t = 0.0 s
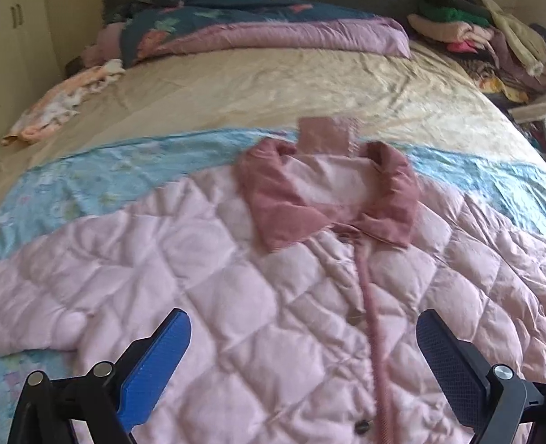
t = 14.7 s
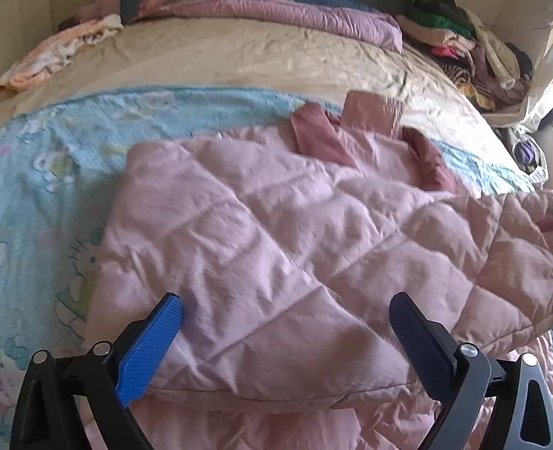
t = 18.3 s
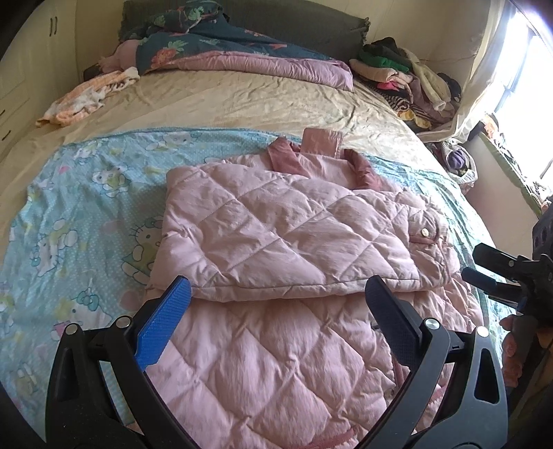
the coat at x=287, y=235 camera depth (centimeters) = 22.9
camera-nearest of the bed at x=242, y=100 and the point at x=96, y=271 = point at x=96, y=271
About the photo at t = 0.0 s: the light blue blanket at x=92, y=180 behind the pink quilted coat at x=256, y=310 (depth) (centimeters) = 17.7
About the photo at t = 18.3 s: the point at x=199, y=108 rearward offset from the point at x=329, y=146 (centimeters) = 11.3
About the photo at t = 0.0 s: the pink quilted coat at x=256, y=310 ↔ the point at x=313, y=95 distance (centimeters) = 52.8
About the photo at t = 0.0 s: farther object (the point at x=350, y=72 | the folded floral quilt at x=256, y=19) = folded floral quilt at x=256, y=19
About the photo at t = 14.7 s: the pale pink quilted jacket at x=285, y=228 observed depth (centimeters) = 14.9
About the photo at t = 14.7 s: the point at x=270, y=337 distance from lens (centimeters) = 11.4
